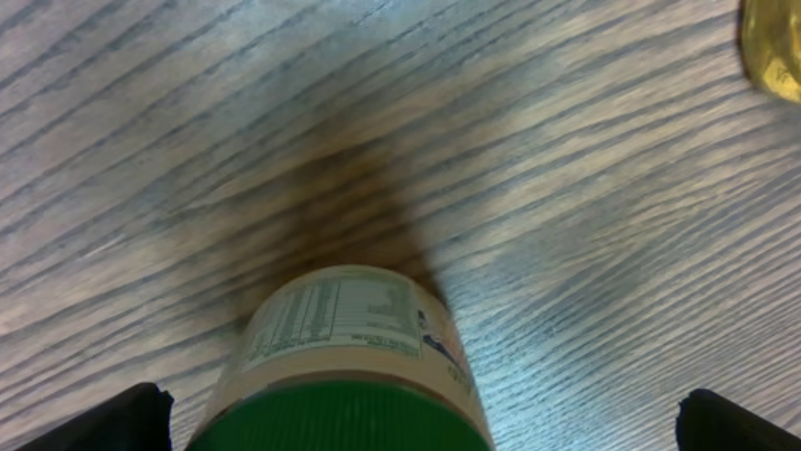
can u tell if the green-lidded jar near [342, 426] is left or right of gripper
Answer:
Left
